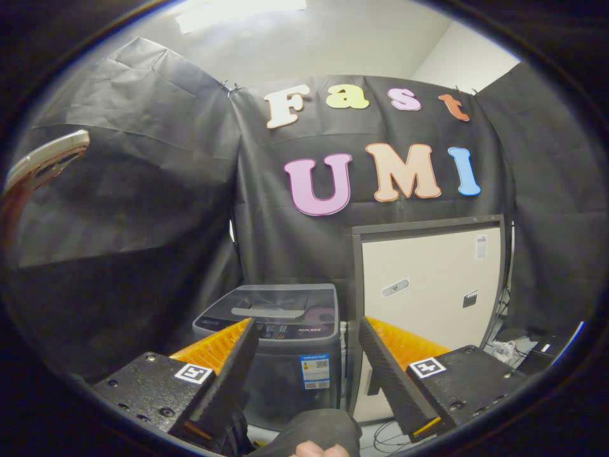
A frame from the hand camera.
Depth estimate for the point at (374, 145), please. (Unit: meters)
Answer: 0.628
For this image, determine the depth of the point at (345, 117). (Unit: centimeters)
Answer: 65.0
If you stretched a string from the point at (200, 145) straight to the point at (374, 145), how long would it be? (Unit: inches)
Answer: 22.2
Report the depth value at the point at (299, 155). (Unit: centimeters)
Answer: 67.1
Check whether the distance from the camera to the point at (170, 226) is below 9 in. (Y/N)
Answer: N
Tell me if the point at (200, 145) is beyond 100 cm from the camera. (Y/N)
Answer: N
